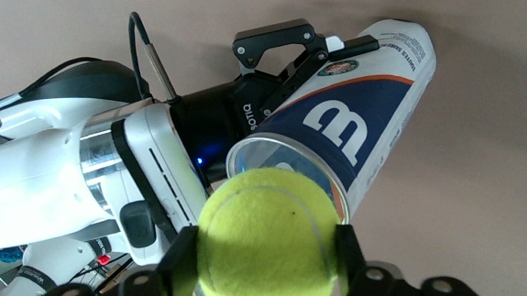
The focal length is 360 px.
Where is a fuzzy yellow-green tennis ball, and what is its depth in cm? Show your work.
Location: (267, 224)
Edges: (198, 244), (334, 251)
Span in pixels = √((334 − 198)² + (251 − 244)²) = 136 px
Physical span ≈ 5.4 cm
Distance from the camera = focal length × physical span / span in pixels = 360 × 5.4 / 136 = 14.3 cm
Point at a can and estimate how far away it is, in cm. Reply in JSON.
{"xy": [334, 132], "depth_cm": 18.5}
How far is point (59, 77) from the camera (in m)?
0.326
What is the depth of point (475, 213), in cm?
37.6
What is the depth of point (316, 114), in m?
0.193
